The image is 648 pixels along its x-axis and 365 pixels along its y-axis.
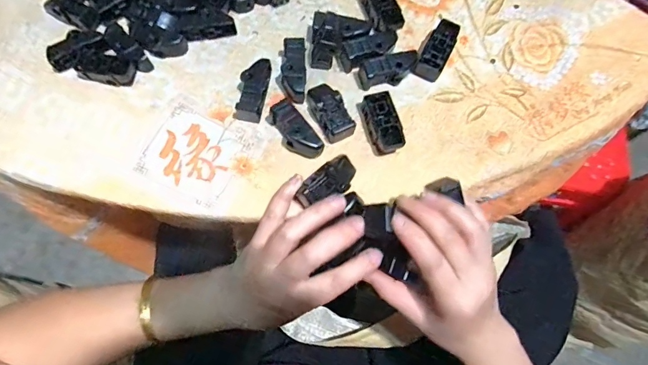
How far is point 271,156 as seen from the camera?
322 millimetres

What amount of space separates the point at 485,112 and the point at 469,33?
76 millimetres

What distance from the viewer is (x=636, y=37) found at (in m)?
0.359

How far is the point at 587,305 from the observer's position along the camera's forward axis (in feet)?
2.479

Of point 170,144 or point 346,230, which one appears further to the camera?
point 170,144

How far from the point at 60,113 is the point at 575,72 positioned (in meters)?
0.433

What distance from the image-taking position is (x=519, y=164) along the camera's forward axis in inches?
12.92

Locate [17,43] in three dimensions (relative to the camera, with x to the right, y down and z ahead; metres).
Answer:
(-0.255, -0.116, 0.333)

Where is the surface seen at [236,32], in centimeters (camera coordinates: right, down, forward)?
(-7.6, -13.0, 34.8)

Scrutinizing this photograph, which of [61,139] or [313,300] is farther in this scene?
[61,139]

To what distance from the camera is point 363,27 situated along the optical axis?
33.8cm

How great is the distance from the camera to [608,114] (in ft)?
1.112

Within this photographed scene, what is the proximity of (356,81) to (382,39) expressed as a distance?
0.130ft

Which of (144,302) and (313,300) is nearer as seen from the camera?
(313,300)

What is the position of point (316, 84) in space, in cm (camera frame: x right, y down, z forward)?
(-0.6, -8.1, 33.1)

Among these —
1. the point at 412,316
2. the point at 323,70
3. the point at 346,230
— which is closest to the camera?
the point at 346,230

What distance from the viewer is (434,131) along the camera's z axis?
33.2 cm

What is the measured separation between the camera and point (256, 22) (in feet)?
1.156

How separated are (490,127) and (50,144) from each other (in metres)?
0.353

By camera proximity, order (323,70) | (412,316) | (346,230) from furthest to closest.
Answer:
1. (323,70)
2. (412,316)
3. (346,230)

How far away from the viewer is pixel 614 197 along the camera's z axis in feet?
2.032

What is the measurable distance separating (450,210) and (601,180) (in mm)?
487

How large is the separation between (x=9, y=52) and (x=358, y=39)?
11.34 inches
